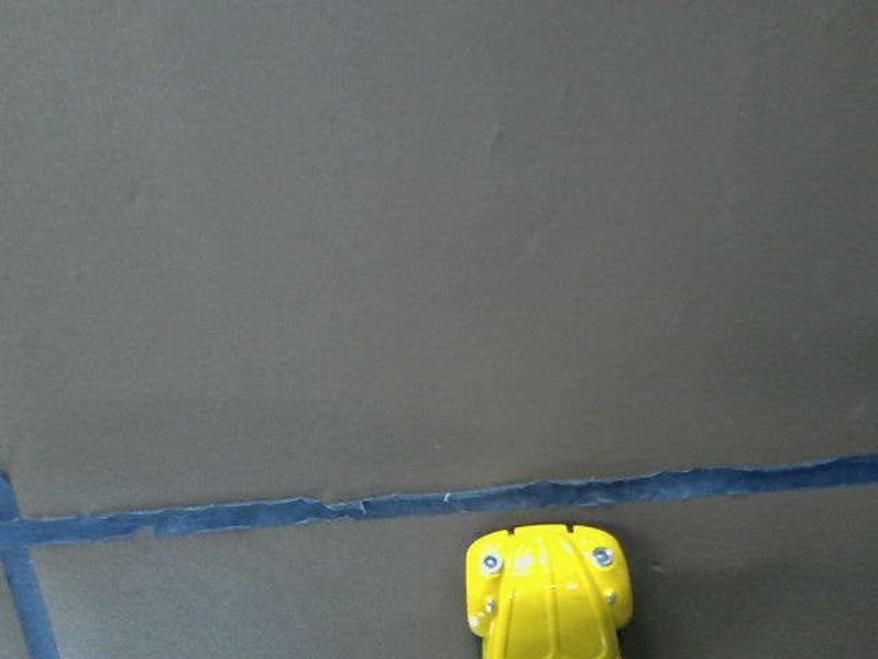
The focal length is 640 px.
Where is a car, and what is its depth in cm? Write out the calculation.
Pixel: (550, 596)
Endpoints: (467, 591), (631, 591)
Size in the image = 631 - 467 = 164 px
True size ≈ 4.6 cm
Distance = focal length * true size / size in the image = 640 * 4.6 / 164 = 18.0 cm
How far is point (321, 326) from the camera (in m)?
0.186
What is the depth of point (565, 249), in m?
0.179
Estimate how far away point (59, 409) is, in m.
0.193
